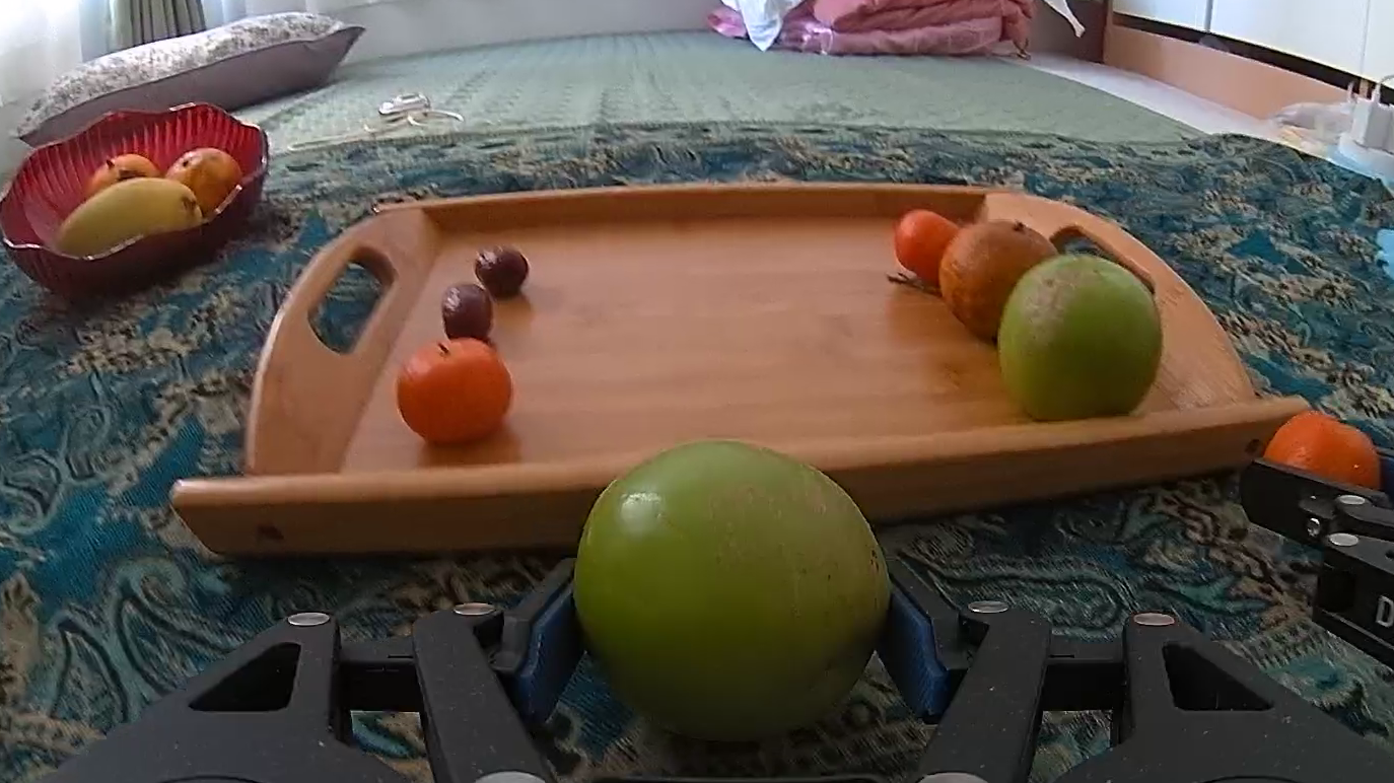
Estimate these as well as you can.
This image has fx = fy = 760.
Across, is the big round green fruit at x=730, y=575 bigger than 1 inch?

Yes.

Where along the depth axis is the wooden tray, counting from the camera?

About 12.1 inches.

